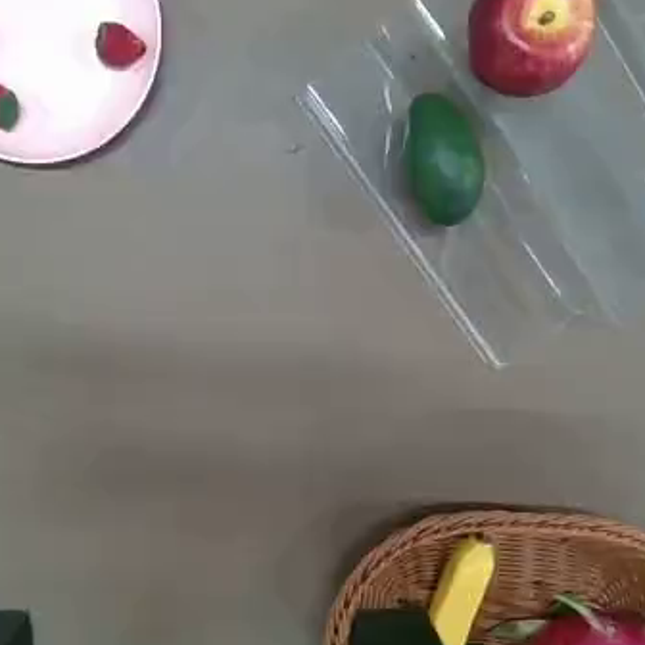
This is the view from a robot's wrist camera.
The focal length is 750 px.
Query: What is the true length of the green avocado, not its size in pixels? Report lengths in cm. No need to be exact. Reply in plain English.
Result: From one end to the other, the green avocado is roughly 10 centimeters.
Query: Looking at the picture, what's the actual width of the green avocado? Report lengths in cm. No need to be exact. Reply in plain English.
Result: The span of the green avocado from edge to edge is 6 centimeters.
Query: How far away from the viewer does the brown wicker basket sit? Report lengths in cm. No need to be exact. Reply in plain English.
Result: The camera sees the brown wicker basket at a depth of 70 centimeters.
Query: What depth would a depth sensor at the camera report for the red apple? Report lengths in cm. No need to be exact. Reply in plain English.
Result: Seen from the camera, the red apple lies at a depth of 45 centimeters.
